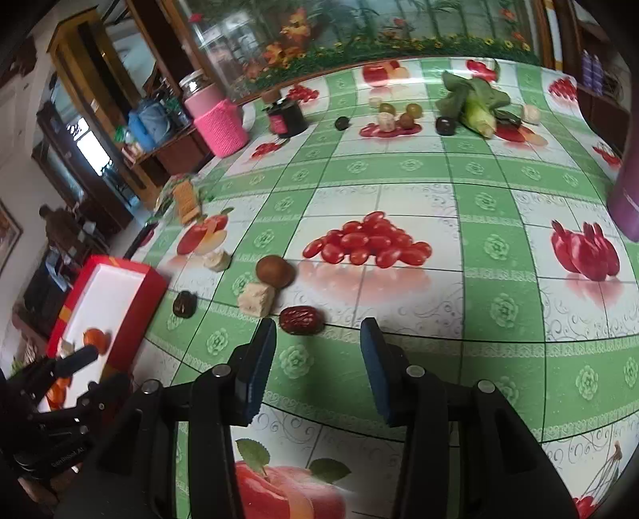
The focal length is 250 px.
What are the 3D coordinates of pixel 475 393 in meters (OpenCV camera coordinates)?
(0.053, 0.044, 0.061)

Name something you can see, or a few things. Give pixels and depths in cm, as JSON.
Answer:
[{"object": "brown kiwi", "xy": [274, 271], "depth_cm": 16.7}, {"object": "dark date", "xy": [185, 304], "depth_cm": 19.2}, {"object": "red date", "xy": [302, 319], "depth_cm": 14.4}, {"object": "pale cube", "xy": [256, 299], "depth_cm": 15.4}]

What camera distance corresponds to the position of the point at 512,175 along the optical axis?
0.560 ft

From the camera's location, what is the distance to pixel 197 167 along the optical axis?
447 millimetres

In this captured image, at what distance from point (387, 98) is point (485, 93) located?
192 mm

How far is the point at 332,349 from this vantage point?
0.140 meters

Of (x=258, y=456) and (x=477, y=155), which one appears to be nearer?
(x=258, y=456)

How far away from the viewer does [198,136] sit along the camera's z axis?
1184mm

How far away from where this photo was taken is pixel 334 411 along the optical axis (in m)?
0.115

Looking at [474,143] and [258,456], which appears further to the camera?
[474,143]

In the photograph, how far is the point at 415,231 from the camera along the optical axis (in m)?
0.171

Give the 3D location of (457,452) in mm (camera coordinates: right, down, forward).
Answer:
(69, 93, 79)

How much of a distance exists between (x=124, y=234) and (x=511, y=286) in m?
3.774

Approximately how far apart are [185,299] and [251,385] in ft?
0.501

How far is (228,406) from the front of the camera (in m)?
0.068

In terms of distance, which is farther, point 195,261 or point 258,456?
point 195,261

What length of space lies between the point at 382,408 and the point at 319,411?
6.1cm

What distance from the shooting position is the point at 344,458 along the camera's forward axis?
0.315 feet
